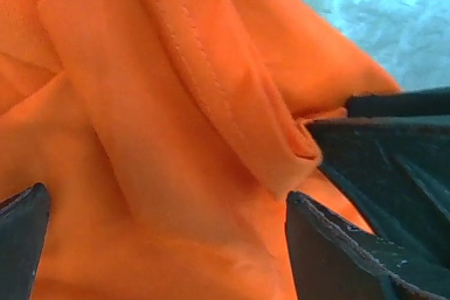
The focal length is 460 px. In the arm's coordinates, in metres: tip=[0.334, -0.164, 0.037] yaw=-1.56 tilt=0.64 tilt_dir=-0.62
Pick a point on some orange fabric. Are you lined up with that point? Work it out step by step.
Orange fabric: at (59, 25)
Spot straight below the gripper: (163, 197)
Offset right in the picture ≈ -0.028 m
Offset up in the picture ≈ 0.057 m
Picture right, in the arm's axes = (cos(yaw), sin(yaw)) = (cos(-1.56), sin(-1.56)) = (0.011, -1.000)
Picture up, in the arm's axes = (-sin(yaw), cos(yaw)) = (1.000, 0.011)
Move = offset right × picture right + offset up × picture up = -0.028 × (0.011, -1.000) + 0.057 × (1.000, 0.011) = (0.057, 0.029) m
New position = tip + move = (0.334, -0.164) + (0.057, 0.029) = (0.391, -0.135) m
Distance to move = √(0.057² + 0.029²) = 0.064 m
Lined up (within 0.02 m)? 0.064 ≥ 0.02, so no
